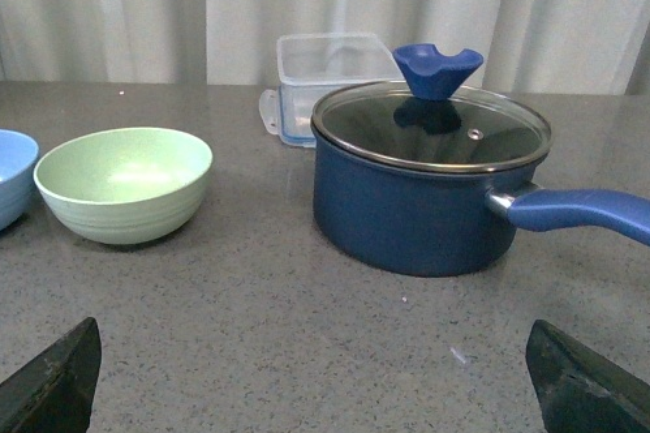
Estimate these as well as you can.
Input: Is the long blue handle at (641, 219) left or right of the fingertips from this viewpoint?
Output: right
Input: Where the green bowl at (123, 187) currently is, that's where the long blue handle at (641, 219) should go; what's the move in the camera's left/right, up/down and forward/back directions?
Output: 309 mm left; 27 mm up; 202 mm forward
